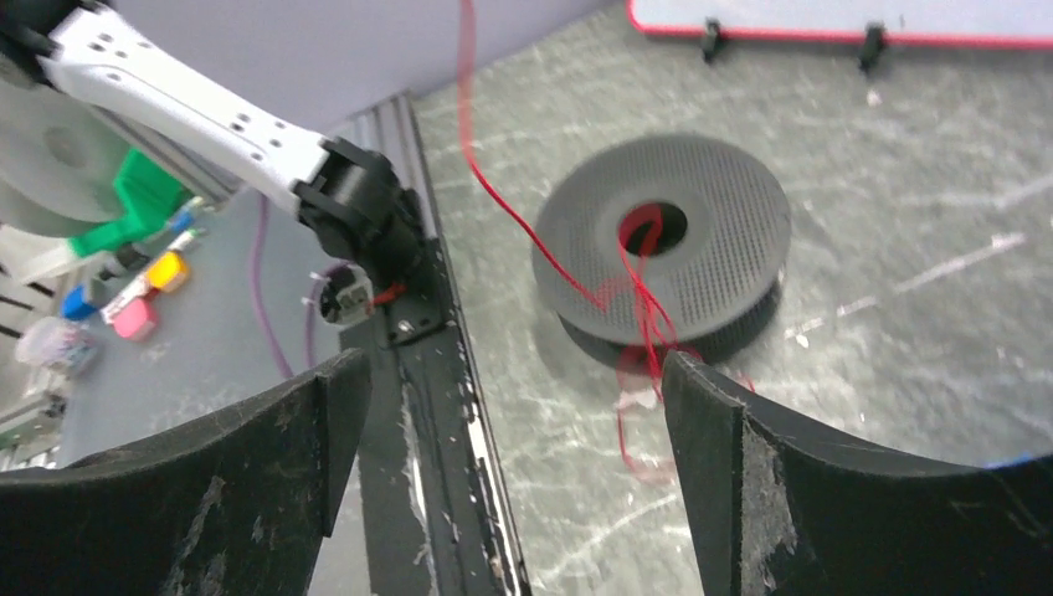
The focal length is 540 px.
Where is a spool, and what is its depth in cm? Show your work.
Location: (686, 176)
Edges: (548, 245), (787, 248)
Span in pixels = sqrt((787 - 548)**2 + (248 - 245)**2) = 239 px
Actual span ~ 18.0 cm
Distance = focal length * actual span / span in pixels = 540 * 18.0 / 239 = 40.7 cm
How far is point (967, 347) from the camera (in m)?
0.37
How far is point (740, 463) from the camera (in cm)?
9.1
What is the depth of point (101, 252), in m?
0.73
